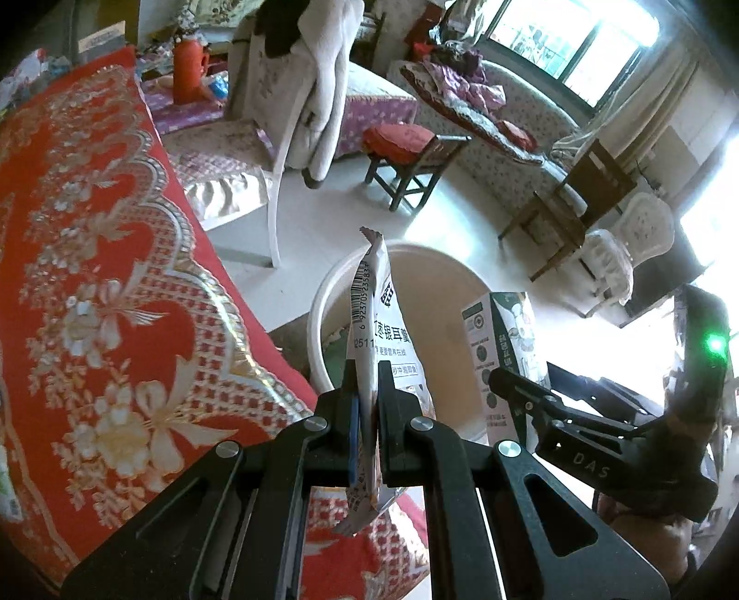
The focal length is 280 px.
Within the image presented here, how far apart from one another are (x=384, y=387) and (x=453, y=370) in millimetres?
389

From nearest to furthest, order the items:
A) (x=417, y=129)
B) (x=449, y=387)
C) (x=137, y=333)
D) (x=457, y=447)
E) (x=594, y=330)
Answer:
(x=457, y=447) < (x=137, y=333) < (x=449, y=387) < (x=417, y=129) < (x=594, y=330)

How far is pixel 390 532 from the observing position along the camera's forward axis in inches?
6.10

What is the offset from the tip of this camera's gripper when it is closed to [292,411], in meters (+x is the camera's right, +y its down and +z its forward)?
(-0.051, 0.042, 0.054)

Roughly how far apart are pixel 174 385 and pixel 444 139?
1.26 meters

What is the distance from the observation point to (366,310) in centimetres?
12.0

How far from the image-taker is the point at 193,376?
170 mm

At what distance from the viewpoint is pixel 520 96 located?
1.80m

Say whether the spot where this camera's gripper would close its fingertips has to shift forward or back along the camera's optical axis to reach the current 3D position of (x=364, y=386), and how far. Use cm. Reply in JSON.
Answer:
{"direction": "back", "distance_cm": 3.1}

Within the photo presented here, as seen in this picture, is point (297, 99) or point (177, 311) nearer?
point (177, 311)

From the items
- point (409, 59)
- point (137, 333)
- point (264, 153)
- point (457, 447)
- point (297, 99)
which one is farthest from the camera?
point (409, 59)

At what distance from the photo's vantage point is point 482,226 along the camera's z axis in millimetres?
1690

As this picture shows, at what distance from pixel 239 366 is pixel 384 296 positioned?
121 millimetres

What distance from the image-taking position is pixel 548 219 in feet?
4.38

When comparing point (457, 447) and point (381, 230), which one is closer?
point (457, 447)

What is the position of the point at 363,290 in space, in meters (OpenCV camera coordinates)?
(-0.001, -0.005, 0.127)

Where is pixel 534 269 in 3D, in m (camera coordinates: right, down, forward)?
(1.126, -0.218, 1.662)

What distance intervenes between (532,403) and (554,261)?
1801mm

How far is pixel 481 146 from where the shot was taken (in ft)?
5.81

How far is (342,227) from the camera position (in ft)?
4.26

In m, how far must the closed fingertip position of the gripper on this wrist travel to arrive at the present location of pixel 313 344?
0.14

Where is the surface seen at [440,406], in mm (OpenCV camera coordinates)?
(128, 180, 453)

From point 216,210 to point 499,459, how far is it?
772mm

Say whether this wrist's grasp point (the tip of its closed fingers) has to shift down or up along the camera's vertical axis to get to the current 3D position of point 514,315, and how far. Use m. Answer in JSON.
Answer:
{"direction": "up", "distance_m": 0.025}

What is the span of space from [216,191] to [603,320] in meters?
2.63

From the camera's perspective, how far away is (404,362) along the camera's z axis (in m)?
0.13

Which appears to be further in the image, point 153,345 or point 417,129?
point 417,129
